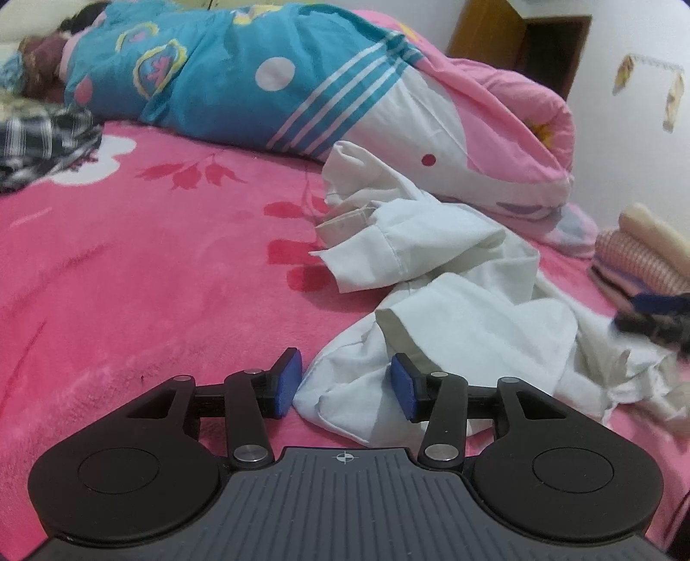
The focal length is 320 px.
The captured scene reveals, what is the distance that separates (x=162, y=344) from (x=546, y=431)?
0.152 meters

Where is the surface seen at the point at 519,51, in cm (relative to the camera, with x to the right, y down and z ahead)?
(143.9, -193.2, 184.4)

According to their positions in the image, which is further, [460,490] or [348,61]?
[348,61]

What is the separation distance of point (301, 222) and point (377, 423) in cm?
22.1

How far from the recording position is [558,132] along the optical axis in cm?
51.2

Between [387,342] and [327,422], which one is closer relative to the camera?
[327,422]

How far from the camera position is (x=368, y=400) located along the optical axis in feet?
0.408

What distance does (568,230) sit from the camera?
0.622 meters

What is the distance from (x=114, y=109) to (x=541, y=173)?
765 mm

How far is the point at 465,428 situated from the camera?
2.75 inches

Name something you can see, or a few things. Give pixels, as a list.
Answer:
- crumpled white cotton shirt (453, 276)
- dark checked cloth (39, 138)

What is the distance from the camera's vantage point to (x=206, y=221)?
0.246m

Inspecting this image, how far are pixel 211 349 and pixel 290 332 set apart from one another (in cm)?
4.5

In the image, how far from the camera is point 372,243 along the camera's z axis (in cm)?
18.7

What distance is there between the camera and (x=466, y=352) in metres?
0.142

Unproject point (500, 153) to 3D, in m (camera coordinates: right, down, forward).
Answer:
(0.245, -0.207, 0.438)

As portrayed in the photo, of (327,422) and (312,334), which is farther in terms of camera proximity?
(312,334)

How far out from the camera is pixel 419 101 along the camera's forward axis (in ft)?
1.337
